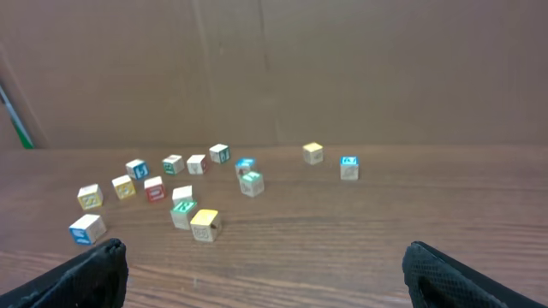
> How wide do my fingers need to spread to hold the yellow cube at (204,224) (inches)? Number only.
1.5
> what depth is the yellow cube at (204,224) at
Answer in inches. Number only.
14.6
